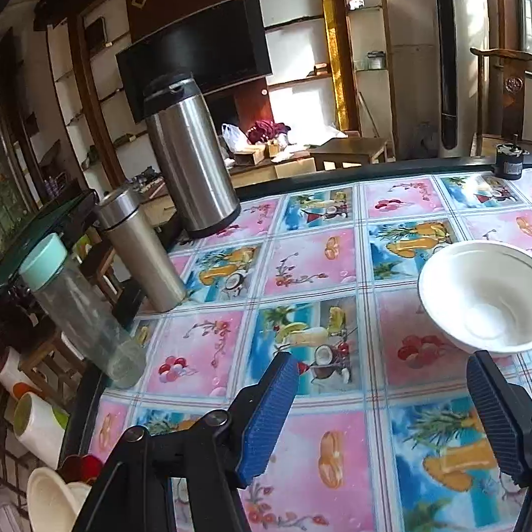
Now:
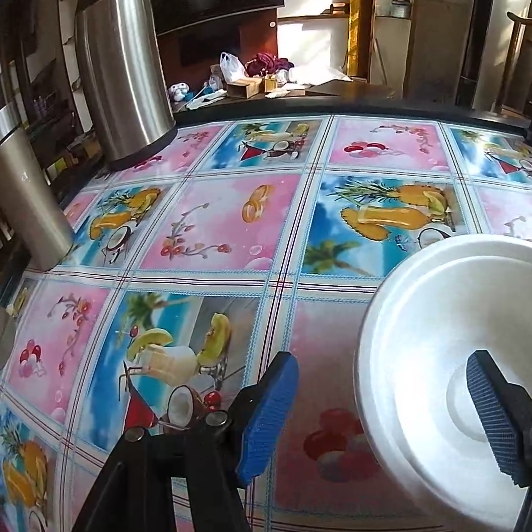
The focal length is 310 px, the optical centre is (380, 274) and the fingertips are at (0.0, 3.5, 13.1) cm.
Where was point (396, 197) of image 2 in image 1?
[415, 232]
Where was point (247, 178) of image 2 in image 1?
[318, 234]
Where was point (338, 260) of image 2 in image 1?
[392, 271]
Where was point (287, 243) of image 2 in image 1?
[361, 267]
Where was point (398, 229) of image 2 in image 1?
[420, 250]
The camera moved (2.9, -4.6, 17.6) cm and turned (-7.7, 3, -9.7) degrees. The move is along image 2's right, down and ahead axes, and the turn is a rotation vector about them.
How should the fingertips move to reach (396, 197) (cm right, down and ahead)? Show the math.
Same point in image 1: (415, 232)
Lens distortion: small
With the camera's turn undone = (415, 232) rotated by (7.7, -3, 9.7) degrees = (410, 194)
Disparity in x = 410 - 396 = 14 px
Pixels from centre = 410 - 380 = 30 px
Depth = (focal length * move right - pixels from centre * move ahead) / disparity = (310 * 2.9 - 30 * 17.6) / 14 = (899 - 528) / 14 = 371 / 14 = 26.5 cm
Right of the camera = (x - centre x) * depth / focal length = (396 - 380) * 26.5 / 310 = 1.4 cm
Down from the camera = (y - centre y) * depth / focal length = (197 - 274) * 26.5 / 310 = -6.6 cm
Offset = (right, down, depth) - fingertips = (1.4, -6.6, 26.5) - (0.0, 3.5, 13.1) = (1.4, -10.1, 13.4) cm
Between the fingers? no
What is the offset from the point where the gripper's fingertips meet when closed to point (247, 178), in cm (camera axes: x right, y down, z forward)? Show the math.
Same point in image 1: (318, 234)
Lens distortion: too large to triangulate
Depth by eye ~ 27.9 cm
Right of the camera ~ -13.4 cm
Down from the camera ~ -9.6 cm
Offset = (right, down, depth) - fingertips = (-13.4, -9.6, 27.9) - (0.0, 3.5, 13.1) = (-13.4, -13.1, 14.8) cm
Between the fingers? no
